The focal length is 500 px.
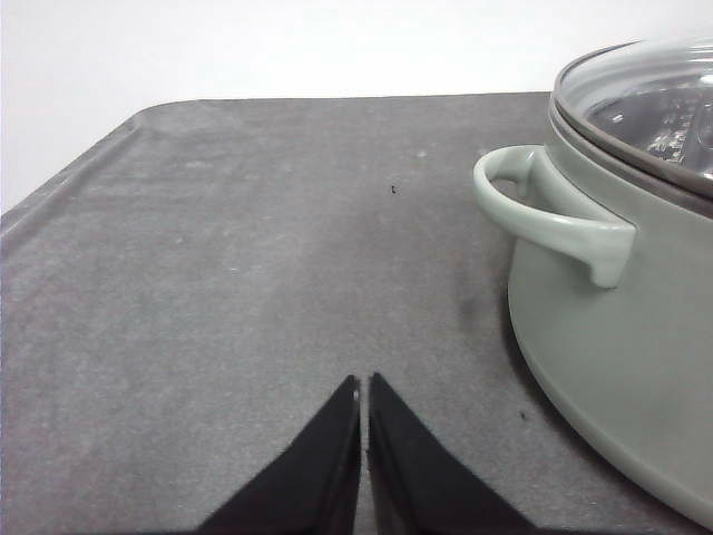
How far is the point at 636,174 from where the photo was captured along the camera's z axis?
0.163 m

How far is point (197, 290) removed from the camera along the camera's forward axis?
358mm

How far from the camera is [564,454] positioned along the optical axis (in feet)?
0.785

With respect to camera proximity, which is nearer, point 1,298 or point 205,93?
point 1,298

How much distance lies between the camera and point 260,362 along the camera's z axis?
297mm

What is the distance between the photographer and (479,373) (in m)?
0.283

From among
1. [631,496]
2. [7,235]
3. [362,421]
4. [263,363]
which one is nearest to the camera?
[362,421]

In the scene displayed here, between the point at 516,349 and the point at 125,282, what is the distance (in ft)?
0.903

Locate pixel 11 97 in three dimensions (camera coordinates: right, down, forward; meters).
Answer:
(-0.511, -0.241, 0.720)

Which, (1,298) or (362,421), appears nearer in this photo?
(362,421)

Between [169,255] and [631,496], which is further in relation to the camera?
[169,255]

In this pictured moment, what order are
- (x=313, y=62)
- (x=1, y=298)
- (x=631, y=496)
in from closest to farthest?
(x=631, y=496) < (x=1, y=298) < (x=313, y=62)

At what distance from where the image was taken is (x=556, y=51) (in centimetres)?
67.6

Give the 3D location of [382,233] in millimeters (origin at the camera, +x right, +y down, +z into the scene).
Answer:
(10, -27, 412)

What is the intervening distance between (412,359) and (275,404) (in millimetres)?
81

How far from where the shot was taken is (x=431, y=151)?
55.1cm

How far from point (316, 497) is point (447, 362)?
0.730ft

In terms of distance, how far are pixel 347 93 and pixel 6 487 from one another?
1.998 feet

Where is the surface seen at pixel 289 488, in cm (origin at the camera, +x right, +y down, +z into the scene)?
(-1.3, 3.4, 7.8)

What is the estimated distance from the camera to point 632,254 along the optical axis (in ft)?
0.564

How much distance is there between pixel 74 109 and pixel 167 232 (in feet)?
1.455

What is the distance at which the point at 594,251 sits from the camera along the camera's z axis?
174 mm

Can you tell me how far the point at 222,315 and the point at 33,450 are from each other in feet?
0.401
